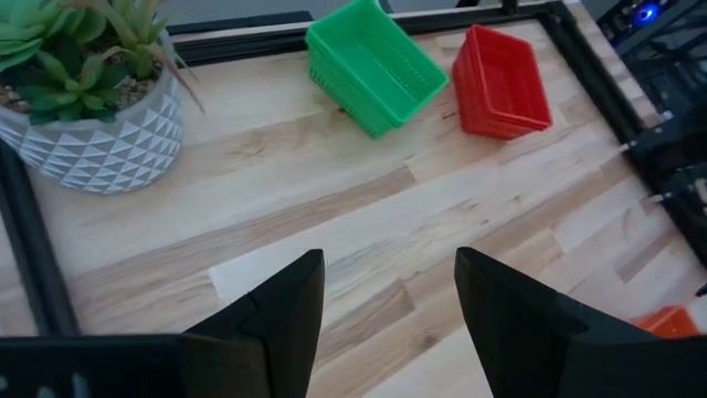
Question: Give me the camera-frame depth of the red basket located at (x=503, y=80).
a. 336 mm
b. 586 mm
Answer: b. 586 mm

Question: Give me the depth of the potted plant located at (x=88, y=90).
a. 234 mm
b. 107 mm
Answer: a. 234 mm

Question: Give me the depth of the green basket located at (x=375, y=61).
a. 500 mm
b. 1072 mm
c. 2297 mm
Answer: a. 500 mm

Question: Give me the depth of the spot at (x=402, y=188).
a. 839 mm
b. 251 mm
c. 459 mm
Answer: c. 459 mm

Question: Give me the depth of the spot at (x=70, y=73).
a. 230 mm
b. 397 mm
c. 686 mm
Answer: a. 230 mm

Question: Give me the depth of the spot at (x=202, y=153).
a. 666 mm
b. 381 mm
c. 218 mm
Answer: b. 381 mm

